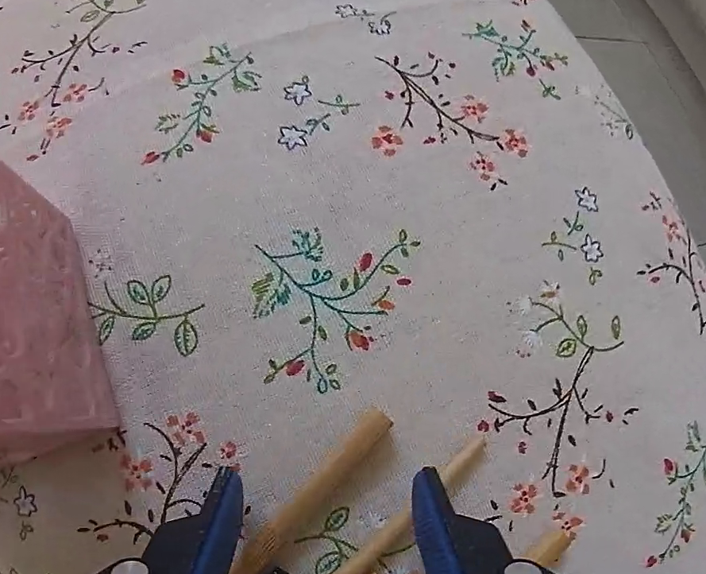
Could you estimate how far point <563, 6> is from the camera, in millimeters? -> 538 millimeters.
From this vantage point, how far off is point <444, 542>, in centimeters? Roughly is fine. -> 8 centimeters.
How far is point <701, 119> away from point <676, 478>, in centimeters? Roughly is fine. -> 62 centimeters.
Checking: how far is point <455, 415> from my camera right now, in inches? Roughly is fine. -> 5 inches.
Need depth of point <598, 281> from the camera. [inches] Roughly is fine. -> 6 inches.
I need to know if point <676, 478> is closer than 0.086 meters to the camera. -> Nope.
